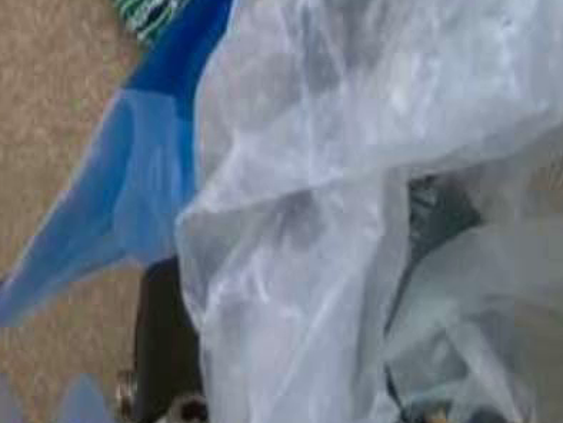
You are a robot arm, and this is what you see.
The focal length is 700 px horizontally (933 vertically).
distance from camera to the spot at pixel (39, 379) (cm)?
Roughly 34.3 centimeters

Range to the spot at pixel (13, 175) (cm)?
Roughly 37.2 centimeters

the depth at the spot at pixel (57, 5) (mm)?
Roughly 413 millimeters

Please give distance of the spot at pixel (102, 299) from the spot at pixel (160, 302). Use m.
Roughly 0.250 meters

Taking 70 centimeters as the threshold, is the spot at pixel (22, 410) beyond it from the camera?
Nope

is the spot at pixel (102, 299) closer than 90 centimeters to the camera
Yep

